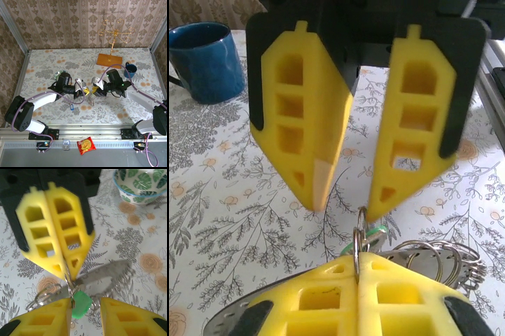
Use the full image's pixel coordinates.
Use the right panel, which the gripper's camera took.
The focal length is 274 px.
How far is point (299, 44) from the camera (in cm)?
8.7
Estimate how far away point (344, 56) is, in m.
0.12
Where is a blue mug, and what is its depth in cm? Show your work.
Pixel: (200, 59)
Opposite edges: (180, 26), (205, 104)
Span in the image = sqrt((205 - 180)^2 + (104 - 26)^2) = 82 px
Actual span: about 11.1 cm
Distance = focal length * actual span / span in the image = 274 * 11.1 / 82 = 37.1 cm
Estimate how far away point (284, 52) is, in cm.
8.9
